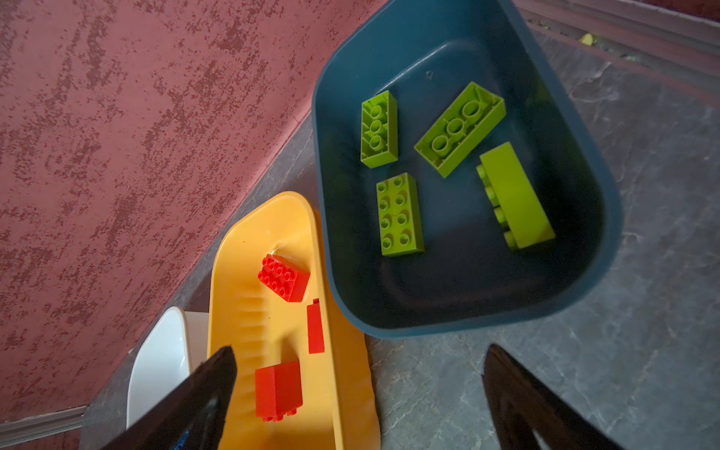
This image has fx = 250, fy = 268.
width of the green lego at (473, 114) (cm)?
3.7 centimeters
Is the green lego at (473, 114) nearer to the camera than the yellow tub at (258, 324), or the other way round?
the green lego
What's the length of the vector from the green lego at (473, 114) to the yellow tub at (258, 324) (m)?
0.303 meters
